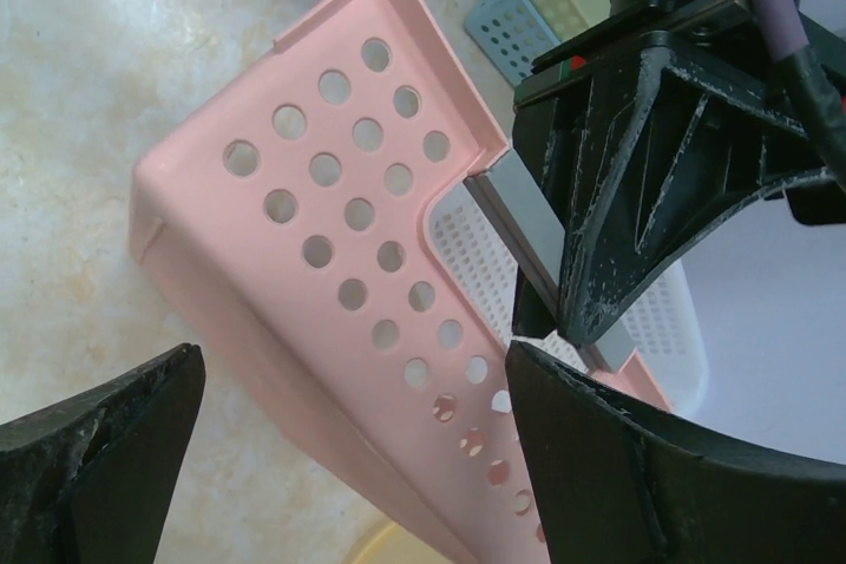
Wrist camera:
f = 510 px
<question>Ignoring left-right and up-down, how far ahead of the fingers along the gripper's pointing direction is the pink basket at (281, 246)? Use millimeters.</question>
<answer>11 mm</answer>
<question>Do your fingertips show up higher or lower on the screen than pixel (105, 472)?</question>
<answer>higher</answer>
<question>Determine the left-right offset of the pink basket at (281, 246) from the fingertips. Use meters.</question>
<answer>0.018 m to the left</answer>
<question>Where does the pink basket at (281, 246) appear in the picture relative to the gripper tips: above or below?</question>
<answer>above</answer>
